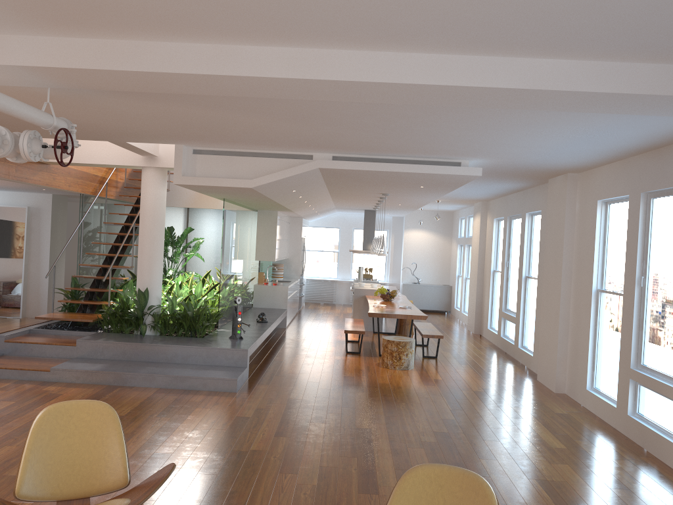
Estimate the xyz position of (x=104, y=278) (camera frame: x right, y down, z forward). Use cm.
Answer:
(-314, 35, 790)

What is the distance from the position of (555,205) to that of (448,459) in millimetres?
4101

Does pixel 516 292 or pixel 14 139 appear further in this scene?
pixel 516 292

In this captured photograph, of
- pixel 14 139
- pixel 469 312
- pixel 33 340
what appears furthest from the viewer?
pixel 469 312

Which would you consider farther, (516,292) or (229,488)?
(516,292)

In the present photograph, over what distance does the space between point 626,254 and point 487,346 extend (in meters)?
4.97

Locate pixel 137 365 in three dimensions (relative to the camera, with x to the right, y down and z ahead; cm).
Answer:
(-232, 132, 680)

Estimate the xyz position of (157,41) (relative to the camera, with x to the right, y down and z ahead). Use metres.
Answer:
(-1.02, -1.20, 3.33)

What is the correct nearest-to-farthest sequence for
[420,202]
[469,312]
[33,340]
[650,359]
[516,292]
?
[650,359] → [33,340] → [516,292] → [420,202] → [469,312]

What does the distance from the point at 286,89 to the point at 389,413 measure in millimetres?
3621

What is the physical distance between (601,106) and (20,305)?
34.8 feet

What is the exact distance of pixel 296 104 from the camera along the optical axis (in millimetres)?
4288

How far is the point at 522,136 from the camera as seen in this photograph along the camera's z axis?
16.5 feet

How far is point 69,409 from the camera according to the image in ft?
10.7

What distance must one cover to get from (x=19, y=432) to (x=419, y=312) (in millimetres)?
5786

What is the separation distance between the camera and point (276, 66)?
3320 millimetres

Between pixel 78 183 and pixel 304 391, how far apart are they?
4951mm

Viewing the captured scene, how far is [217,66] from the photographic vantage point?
3.33m

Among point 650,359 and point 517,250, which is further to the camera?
point 517,250

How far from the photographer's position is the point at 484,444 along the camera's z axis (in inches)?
202

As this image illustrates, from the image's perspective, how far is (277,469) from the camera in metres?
4.34

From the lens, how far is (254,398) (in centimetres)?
622

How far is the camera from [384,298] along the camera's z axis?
34.3ft
